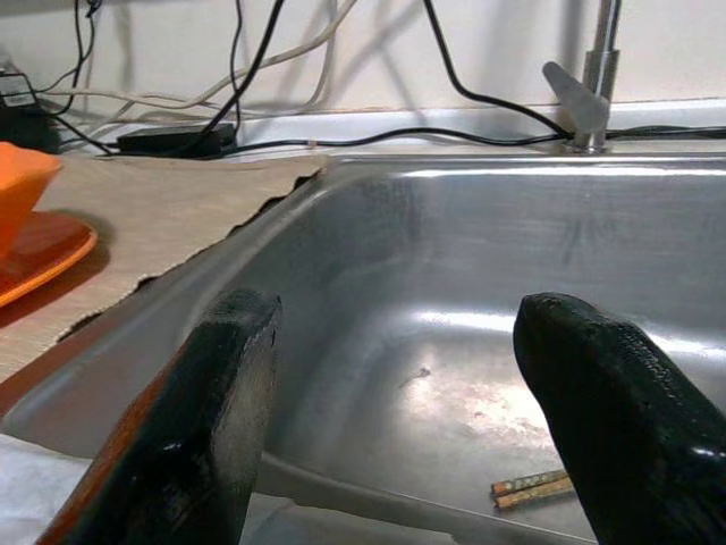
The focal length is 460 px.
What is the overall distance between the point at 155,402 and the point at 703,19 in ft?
1.795

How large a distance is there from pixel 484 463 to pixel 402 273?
195mm

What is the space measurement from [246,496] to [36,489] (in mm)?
88

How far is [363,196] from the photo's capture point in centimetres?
42.4

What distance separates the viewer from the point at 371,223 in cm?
43.2

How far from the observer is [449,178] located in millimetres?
434

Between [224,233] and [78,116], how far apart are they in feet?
1.559

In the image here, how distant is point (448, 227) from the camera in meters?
0.451

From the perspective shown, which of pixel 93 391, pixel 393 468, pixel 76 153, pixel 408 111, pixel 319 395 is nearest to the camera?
pixel 93 391

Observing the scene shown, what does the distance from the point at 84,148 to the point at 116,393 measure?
56.9 centimetres

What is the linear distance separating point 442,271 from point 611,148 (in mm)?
199

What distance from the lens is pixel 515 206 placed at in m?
0.432

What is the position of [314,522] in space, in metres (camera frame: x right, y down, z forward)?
(-0.012, 0.059, 0.105)

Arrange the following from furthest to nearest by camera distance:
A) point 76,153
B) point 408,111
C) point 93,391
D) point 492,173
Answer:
point 76,153 > point 408,111 > point 492,173 > point 93,391

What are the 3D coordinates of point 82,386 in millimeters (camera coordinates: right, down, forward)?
(-107, 45, 171)

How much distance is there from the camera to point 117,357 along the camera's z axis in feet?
0.618

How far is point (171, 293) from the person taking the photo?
0.775 ft

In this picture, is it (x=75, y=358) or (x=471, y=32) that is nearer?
(x=75, y=358)

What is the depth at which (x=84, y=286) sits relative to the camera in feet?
0.797

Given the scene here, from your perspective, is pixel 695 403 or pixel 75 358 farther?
pixel 75 358

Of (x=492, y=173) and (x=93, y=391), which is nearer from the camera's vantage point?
(x=93, y=391)

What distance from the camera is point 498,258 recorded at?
1.492 feet

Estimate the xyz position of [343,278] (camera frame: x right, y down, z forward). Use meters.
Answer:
(-0.020, 0.010, 0.423)
